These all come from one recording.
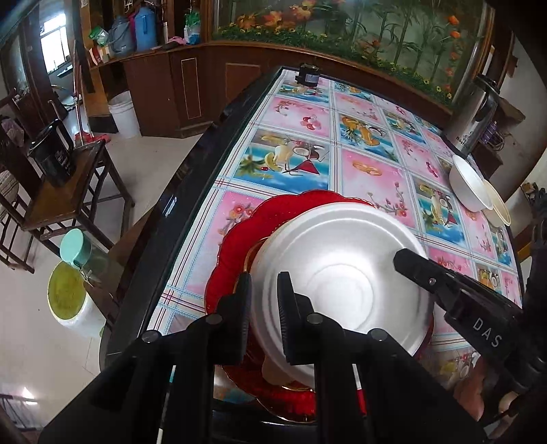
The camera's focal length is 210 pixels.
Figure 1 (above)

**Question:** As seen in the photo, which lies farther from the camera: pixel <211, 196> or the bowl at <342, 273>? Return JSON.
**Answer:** {"value": "pixel <211, 196>"}

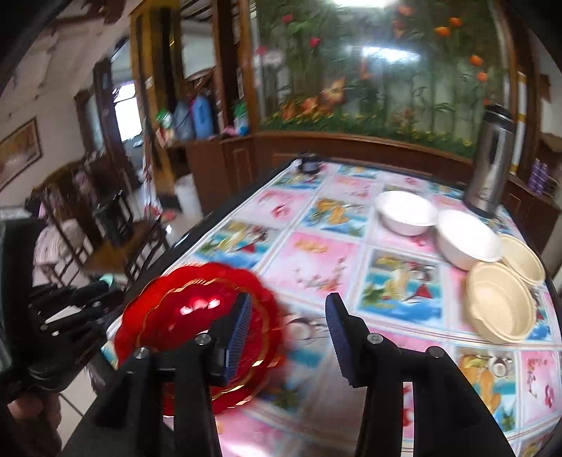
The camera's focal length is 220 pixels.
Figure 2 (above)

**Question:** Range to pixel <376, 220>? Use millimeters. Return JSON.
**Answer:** {"value_mm": 411}

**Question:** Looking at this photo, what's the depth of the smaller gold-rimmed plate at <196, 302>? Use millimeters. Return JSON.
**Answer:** {"value_mm": 258}

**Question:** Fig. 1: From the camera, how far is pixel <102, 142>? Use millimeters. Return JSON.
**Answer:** {"value_mm": 699}

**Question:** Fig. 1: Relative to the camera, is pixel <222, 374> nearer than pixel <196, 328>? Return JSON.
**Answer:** {"value": false}

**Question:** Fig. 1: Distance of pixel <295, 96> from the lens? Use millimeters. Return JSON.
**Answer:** {"value_mm": 420}

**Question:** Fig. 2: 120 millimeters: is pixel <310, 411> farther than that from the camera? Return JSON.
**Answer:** {"value": true}

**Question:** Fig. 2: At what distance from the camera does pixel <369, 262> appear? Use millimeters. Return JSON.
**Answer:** {"value_mm": 320}

